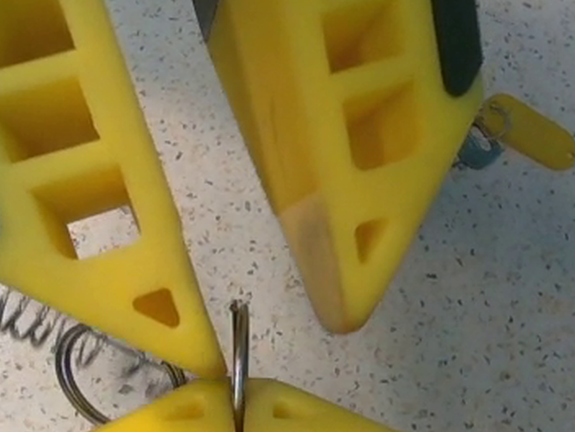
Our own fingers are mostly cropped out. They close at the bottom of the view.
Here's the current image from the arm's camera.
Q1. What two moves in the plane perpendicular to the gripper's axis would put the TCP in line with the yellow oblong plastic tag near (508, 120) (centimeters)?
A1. right 12.6 cm, down 3.6 cm

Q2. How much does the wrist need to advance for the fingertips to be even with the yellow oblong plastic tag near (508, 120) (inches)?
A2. approx. 8.2 in

